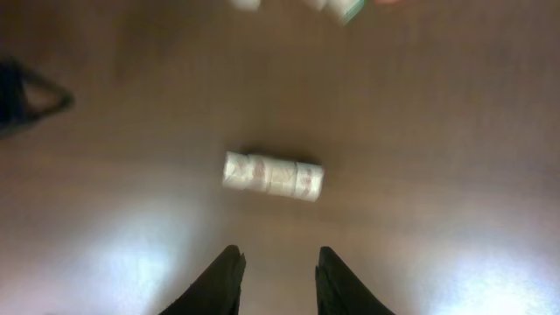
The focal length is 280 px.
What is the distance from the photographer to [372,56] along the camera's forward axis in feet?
1.109

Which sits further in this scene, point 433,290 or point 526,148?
point 433,290

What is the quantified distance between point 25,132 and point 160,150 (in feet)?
0.914

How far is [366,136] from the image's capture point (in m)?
0.348

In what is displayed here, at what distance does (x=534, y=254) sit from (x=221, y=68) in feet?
1.425

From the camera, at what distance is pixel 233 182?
0.400 m

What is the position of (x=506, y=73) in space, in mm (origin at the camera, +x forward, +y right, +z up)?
(304, 247, 90)

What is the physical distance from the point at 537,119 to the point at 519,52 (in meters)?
0.074

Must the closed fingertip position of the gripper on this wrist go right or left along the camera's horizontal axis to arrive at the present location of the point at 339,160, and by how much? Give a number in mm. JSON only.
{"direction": "right", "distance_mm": 78}

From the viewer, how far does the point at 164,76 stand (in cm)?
41.3

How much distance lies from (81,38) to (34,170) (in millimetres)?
250

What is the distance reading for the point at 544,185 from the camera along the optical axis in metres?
0.304

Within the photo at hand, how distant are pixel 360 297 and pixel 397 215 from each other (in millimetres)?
316

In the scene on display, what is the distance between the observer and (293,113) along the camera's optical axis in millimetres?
369

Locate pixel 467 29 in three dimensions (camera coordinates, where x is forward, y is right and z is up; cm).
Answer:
(31.0, 21.0, 14.0)

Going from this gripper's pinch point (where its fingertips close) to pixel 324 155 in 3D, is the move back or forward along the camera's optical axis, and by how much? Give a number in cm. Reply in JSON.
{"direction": "forward", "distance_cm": 26.9}

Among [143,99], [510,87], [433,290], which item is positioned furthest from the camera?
[143,99]

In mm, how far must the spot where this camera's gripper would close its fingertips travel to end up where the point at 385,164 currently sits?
284

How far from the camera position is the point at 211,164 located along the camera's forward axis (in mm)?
407

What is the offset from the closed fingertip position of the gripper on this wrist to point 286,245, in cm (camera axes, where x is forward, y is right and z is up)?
(29.4, 1.3, -8.7)

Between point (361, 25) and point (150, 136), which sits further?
point (150, 136)

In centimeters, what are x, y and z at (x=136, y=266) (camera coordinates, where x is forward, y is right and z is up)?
(46.0, -22.9, -18.0)

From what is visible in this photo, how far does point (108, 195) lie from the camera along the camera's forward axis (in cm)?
46.1

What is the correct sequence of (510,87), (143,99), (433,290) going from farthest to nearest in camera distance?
(143,99)
(433,290)
(510,87)

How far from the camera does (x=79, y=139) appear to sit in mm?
465

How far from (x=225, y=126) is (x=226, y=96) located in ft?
0.134

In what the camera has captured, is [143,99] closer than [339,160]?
No
